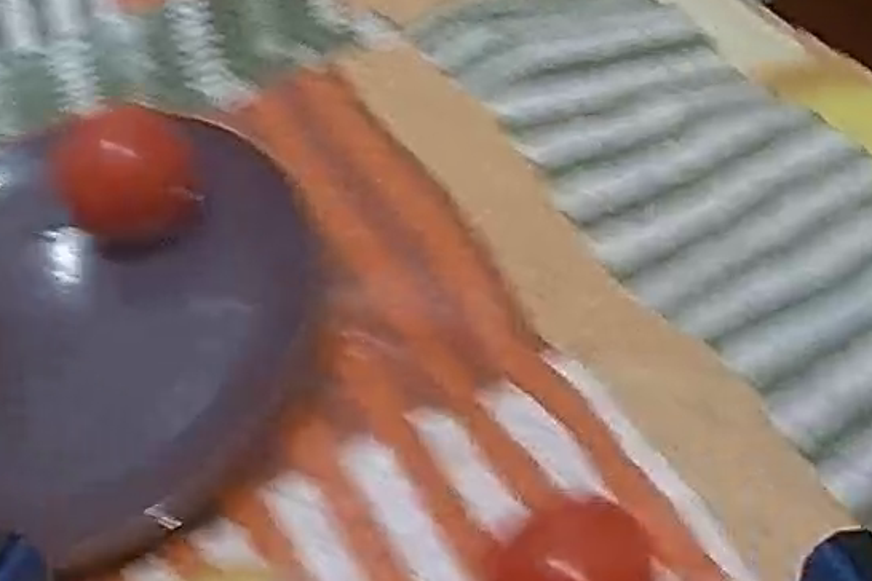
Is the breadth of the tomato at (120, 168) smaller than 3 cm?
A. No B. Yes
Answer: A
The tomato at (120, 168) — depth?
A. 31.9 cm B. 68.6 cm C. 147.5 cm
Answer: A
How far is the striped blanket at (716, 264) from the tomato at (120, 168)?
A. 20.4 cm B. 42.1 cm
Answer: A
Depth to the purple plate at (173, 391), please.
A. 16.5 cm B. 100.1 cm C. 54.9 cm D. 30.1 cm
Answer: D
